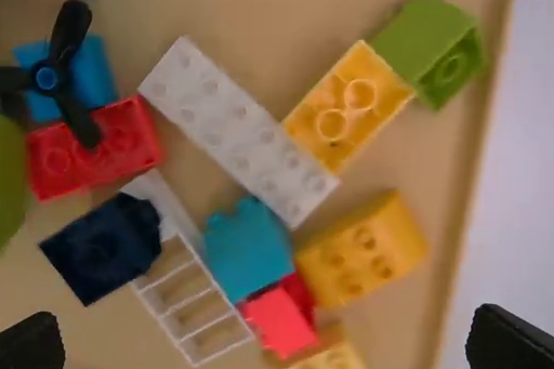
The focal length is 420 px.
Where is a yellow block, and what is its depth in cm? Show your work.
Location: (360, 93)
Edges: (306, 148), (388, 66)
Size in the image = sqrt((388 - 306)^2 + (148 - 66)^2) = 116 px
Actual size: about 4.9 cm
Depth = focal length * actual size / size in the image = 420 * 4.9 / 116 = 17.7 cm
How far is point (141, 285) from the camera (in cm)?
21.6
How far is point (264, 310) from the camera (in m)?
0.192
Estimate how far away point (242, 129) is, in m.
0.194
